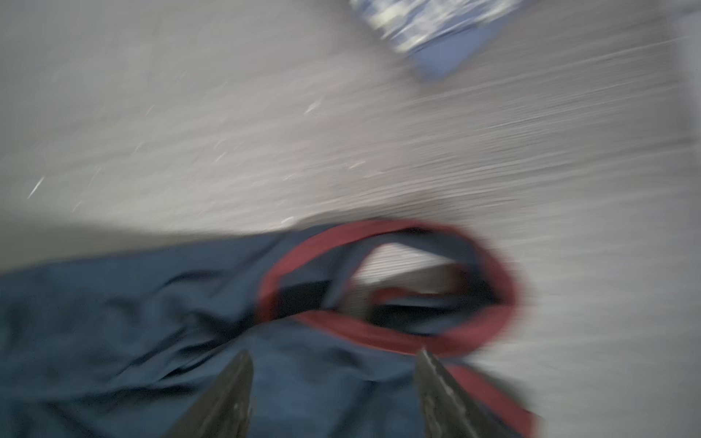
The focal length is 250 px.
Of the surface at 593,366 and the surface at 75,104, the one farther from the camera is the surface at 75,104.
Weighing the surface at 333,42 against the surface at 92,108 for camera distance, the nearer is the surface at 333,42.
The z-distance from the camera to the surface at 355,163 is 23.7 centimetres.
The range from the camera to the surface at 185,155 is 26.6 centimetres.
A straight line from the surface at 333,42 to the surface at 593,366 would be 35.4 centimetres long.
